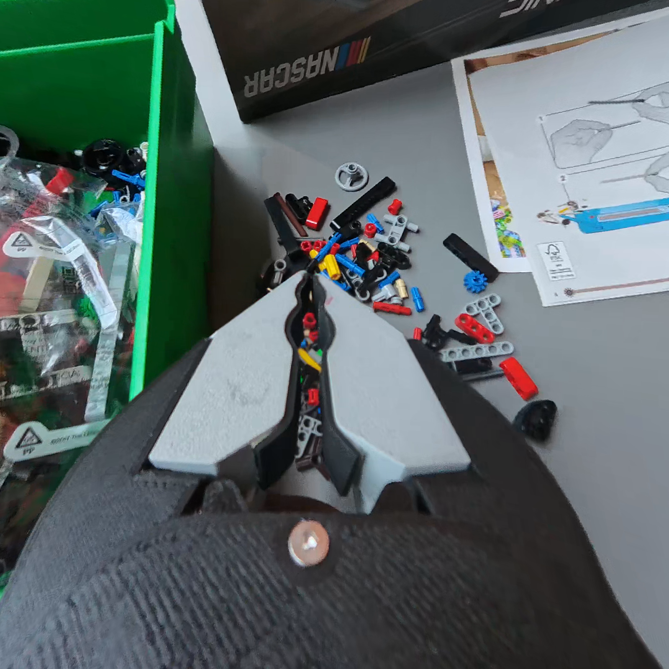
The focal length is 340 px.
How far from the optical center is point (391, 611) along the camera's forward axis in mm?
47

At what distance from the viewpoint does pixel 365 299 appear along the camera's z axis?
0.22 m

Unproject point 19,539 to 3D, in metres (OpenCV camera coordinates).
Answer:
(-0.123, 0.078, 0.130)

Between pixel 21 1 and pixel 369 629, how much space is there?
0.935 feet

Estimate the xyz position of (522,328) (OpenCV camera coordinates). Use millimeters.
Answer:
(115, -6, 218)

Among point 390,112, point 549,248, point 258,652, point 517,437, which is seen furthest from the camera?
point 390,112

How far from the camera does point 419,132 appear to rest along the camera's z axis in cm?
24.7

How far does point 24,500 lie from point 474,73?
0.38 m

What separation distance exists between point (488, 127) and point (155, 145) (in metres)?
0.23

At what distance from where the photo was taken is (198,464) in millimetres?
65

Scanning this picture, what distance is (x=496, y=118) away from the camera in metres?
0.25

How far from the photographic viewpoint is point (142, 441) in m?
0.07

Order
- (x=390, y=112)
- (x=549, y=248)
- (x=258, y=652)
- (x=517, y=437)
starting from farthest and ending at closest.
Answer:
(x=390, y=112) > (x=549, y=248) > (x=517, y=437) > (x=258, y=652)

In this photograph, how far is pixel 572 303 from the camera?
0.721 ft

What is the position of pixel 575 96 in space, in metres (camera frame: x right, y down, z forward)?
(0.174, -0.175, 0.244)

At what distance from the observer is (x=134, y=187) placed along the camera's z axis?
0.23 m

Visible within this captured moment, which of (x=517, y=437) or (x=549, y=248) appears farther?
(x=549, y=248)

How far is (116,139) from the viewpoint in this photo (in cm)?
23.1

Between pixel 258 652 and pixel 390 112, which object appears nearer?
pixel 258 652

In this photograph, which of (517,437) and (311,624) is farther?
(517,437)

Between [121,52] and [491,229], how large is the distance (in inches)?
9.96

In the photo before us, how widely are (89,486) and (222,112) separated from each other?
28.7 centimetres

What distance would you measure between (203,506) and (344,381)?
1.55 inches
